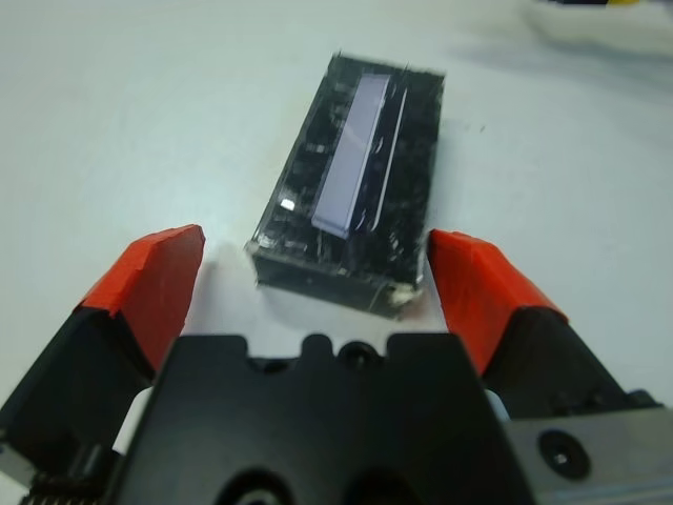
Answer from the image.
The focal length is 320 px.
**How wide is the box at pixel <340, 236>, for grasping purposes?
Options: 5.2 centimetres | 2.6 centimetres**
5.2 centimetres

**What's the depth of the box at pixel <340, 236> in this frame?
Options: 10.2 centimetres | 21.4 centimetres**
10.2 centimetres

